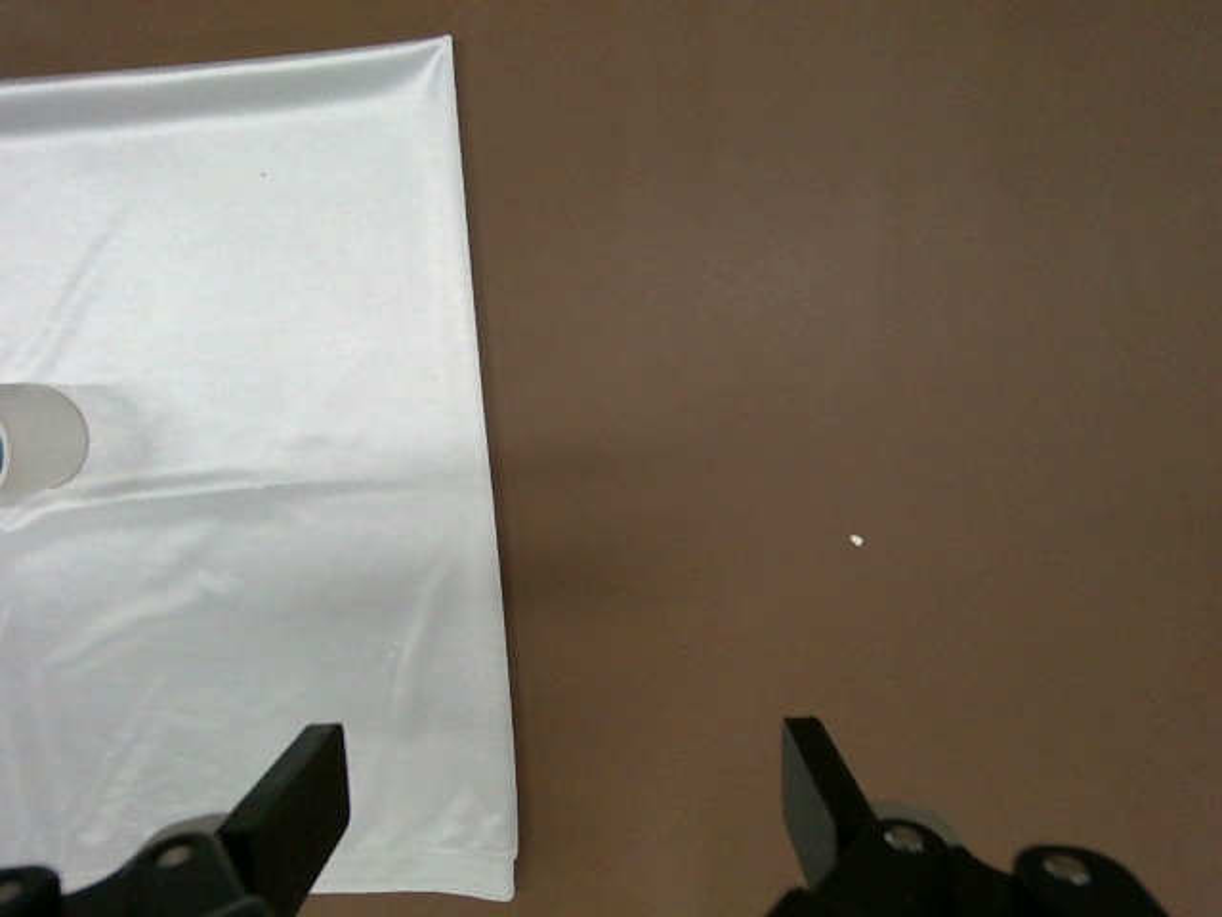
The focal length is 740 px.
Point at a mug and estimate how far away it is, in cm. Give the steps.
Pixel: (37, 438)
Edges: (44, 386), (44, 490)
Apparent size = 490 - 386 = 104 px
Real size ≈ 8.4 cm
Depth = focal length × real size / apparent size = 740 × 8.4 / 104 = 59.8 cm
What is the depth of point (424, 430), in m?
0.60
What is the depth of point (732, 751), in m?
0.63
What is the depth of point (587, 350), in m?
0.58
